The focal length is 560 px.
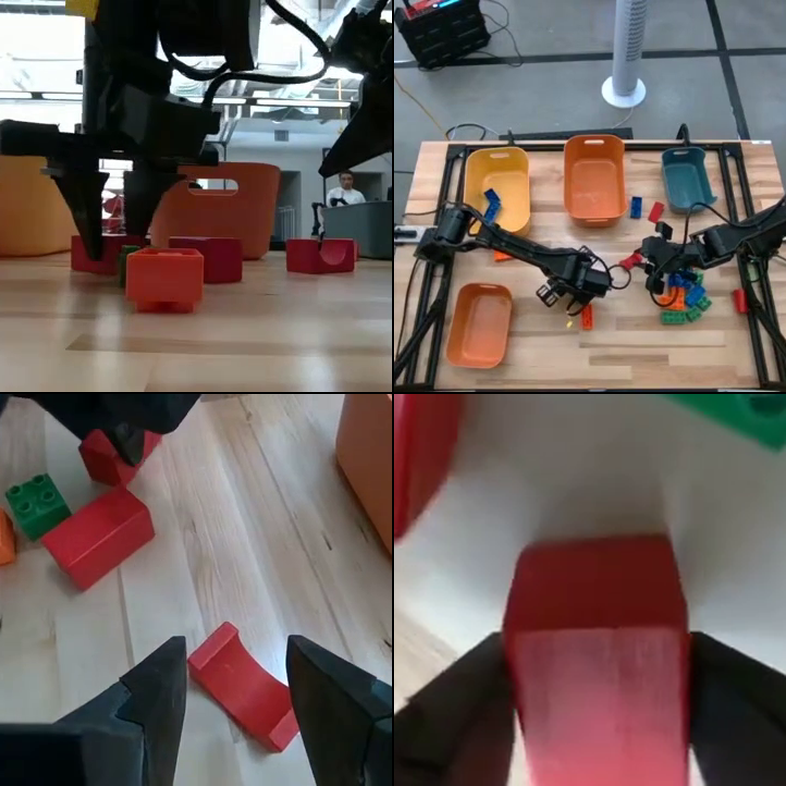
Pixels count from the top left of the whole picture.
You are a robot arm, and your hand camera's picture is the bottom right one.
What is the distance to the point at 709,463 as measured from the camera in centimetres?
10.4

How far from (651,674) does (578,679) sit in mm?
12

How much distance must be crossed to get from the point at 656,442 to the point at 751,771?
5.8 centimetres

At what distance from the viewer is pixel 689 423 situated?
0.329ft

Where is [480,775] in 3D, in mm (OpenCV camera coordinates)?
(-15, 24, 73)

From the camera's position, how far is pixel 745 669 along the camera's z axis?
0.294 ft

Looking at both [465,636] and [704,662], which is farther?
[465,636]

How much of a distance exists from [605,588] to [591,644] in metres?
0.013

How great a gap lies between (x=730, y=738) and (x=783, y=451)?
5.3 centimetres

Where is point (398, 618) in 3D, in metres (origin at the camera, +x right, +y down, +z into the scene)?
(-0.044, 0.007, 0.124)

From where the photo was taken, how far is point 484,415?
99 millimetres

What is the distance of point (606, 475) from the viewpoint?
0.346 ft

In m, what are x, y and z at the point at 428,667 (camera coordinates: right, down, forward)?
(-0.039, 0.018, 0.131)

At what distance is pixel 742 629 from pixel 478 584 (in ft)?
0.191

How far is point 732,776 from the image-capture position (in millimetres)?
85

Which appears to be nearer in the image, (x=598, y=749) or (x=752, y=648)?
(x=598, y=749)

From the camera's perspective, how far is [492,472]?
0.105 m

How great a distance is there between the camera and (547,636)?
8.7 centimetres

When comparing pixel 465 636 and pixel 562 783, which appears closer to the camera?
pixel 562 783

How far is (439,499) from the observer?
0.108 meters
